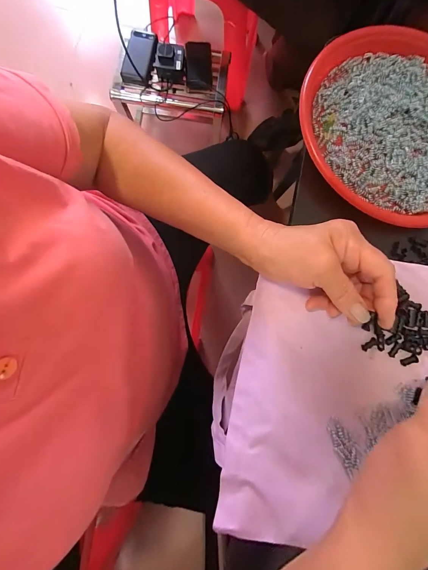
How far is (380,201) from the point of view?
283 millimetres

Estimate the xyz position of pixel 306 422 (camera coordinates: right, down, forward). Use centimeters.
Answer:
(8.9, 11.7, 28.8)

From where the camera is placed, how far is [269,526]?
0.288m

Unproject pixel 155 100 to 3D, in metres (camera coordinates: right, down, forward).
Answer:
(-0.160, -0.524, 0.708)

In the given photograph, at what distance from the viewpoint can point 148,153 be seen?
0.275 metres

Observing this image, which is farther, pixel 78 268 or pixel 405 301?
pixel 405 301

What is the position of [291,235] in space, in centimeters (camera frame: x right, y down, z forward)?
(6.9, -4.7, 23.4)

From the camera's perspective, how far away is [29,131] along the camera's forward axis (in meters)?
0.204

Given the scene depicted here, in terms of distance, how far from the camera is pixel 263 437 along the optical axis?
291 mm

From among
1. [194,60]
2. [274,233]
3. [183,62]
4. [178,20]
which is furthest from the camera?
[178,20]

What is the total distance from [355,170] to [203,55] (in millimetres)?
878

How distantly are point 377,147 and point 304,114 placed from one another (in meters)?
0.093

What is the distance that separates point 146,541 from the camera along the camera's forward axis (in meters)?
1.191

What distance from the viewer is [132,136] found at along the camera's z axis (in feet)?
0.905

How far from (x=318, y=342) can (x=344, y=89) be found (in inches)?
11.22

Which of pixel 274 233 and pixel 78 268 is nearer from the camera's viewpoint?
pixel 78 268

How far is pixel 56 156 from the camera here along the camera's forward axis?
227mm

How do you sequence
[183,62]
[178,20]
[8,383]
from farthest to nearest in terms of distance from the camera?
[178,20]
[183,62]
[8,383]

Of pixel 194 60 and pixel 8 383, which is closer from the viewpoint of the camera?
pixel 8 383

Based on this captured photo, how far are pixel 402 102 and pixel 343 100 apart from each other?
6.8 centimetres

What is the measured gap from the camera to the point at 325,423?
29.1 centimetres

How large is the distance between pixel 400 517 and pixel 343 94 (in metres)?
0.372

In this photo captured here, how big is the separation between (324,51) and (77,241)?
322 millimetres
